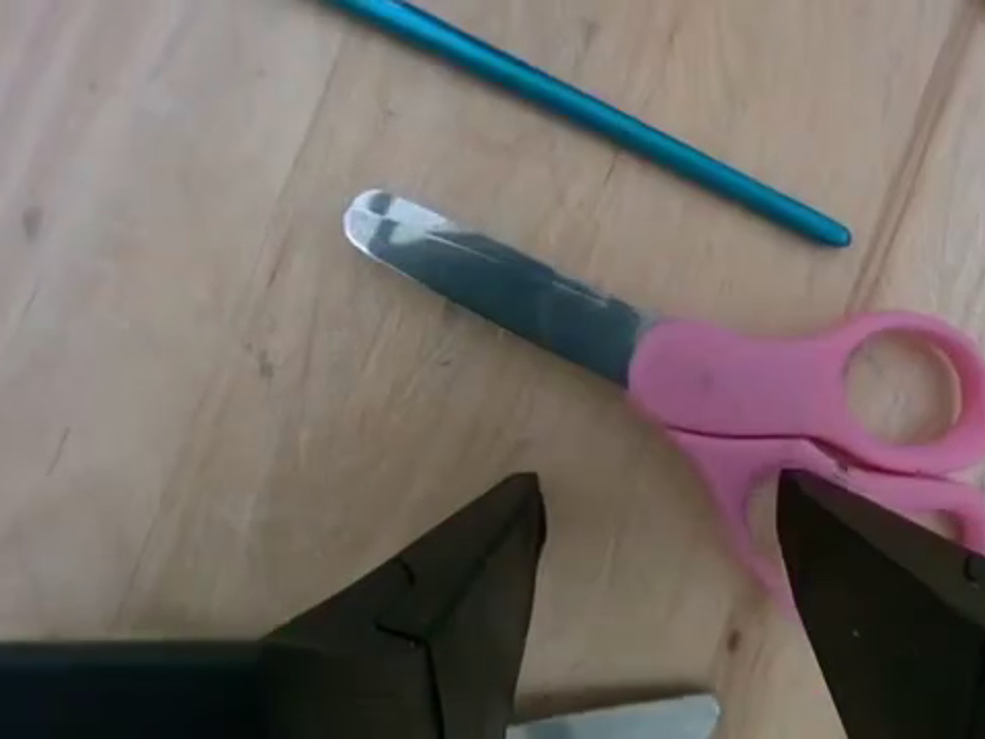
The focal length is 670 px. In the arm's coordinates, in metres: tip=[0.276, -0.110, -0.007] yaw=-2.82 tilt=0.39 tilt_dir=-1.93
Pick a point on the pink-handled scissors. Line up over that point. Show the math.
Pink-handled scissors: at (752, 380)
Spot straight below the gripper: (646, 487)
Offset right in the image ~ 0.015 m
Offset up in the image ~ 0.018 m
Image right, in the arm's axes = (cos(yaw), sin(yaw)) = (cos(-2.82), sin(-2.82)) = (-0.949, -0.316)
Image up, in the arm's axes = (-sin(yaw), cos(yaw)) = (0.316, -0.949)
Move = offset right * image right + offset up * image up = 0.015 * (-0.949, -0.316) + 0.018 * (0.316, -0.949) = (-0.009, -0.022) m
Target = tip + move = (0.276, -0.110) + (-0.009, -0.022) = (0.267, -0.132) m
Length of the move = sqrt((-0.009)**2 + (-0.022)**2) = 0.024 m
Lined up already (within 0.02 m)? 0.024 >= 0.02, so no
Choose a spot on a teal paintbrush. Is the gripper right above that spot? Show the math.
Teal paintbrush: at (585, 113)
Spot straight below the gripper: (646, 487)
Offset right in the image ~ -0.010 m
Offset up in the image ~ 0.060 m
Image right, in the arm's axes = (cos(yaw), sin(yaw)) = (cos(-2.82), sin(-2.82)) = (-0.949, -0.316)
Image up, in the arm's axes = (-sin(yaw), cos(yaw)) = (0.316, -0.949)
Move = offset right * image right + offset up * image up = -0.010 * (-0.949, -0.316) + 0.060 * (0.316, -0.949) = (0.028, -0.054) m
Target = tip + move = (0.276, -0.110) + (0.028, -0.054) = (0.304, -0.164) m
Length of the move = sqrt(0.028**2 + (-0.054)**2) = 0.061 m
Lined up (within 0.02 m)? 0.061 >= 0.02, so no
